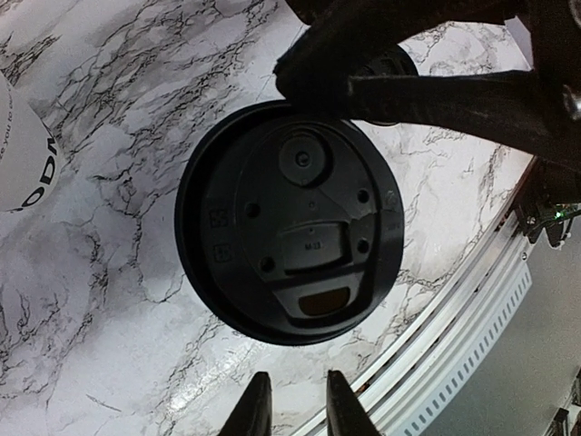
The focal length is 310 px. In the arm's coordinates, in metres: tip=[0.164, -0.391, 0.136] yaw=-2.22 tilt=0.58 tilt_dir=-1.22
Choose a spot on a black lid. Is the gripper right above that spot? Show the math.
Black lid: pixel (289, 209)
Where the gripper would land: (242, 308)
Offset right in the picture ≈ -0.002 m
Offset up in the picture ≈ 0.057 m
Picture right, in the arm's axes = (cos(yaw), sin(yaw)) = (cos(-2.22), sin(-2.22)) = (-0.605, -0.797)
Picture up, in the arm's axes = (-sin(yaw), cos(yaw)) = (0.797, -0.605)
Move = offset right × picture right + offset up × picture up = -0.002 × (-0.605, -0.797) + 0.057 × (0.797, -0.605) = (0.047, -0.033) m
New position = tip + move = (0.164, -0.391) + (0.047, -0.033) = (0.211, -0.424) m
Length of the move = √(0.047² + (-0.033)²) = 0.057 m
Lined up (within 0.02 m)? 0.057 ≥ 0.02, so no
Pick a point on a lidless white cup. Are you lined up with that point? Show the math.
Lidless white cup: pixel (31, 156)
Where the gripper would land: (242, 308)
Offset right in the picture ≈ -0.130 m
Offset up in the picture ≈ 0.093 m
Picture right, in the arm's axes = (cos(yaw), sin(yaw)) = (cos(-2.22), sin(-2.22)) = (-0.605, -0.797)
Picture up, in the arm's axes = (-sin(yaw), cos(yaw)) = (0.797, -0.605)
Move = offset right × picture right + offset up × picture up = -0.130 × (-0.605, -0.797) + 0.093 × (0.797, -0.605) = (0.153, 0.047) m
New position = tip + move = (0.164, -0.391) + (0.153, 0.047) = (0.317, -0.344) m
Length of the move = √(0.153² + 0.047²) = 0.160 m
Lined up (within 0.02 m)? 0.160 ≥ 0.02, so no
